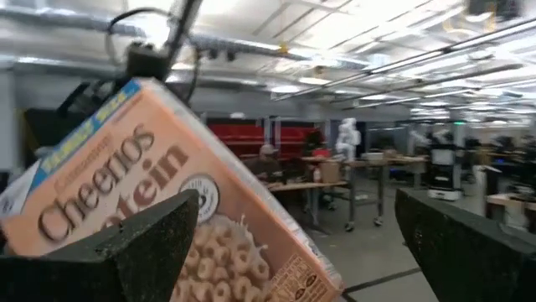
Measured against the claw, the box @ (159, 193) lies left.
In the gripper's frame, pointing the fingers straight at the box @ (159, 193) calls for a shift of 0.115 m to the left and 0.070 m down.
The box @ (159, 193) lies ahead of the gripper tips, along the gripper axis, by 0.129 m.
